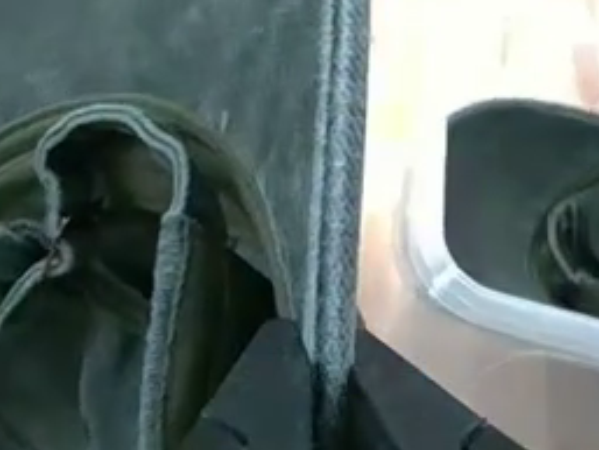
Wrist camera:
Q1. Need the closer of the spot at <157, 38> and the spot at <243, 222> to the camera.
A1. spot at <243, 222>

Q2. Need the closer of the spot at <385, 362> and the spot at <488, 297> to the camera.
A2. spot at <385, 362>

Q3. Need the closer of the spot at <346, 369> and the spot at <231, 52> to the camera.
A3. spot at <346, 369>

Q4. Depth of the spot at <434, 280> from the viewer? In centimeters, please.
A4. 28.3

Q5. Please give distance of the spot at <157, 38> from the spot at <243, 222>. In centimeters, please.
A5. 5.7

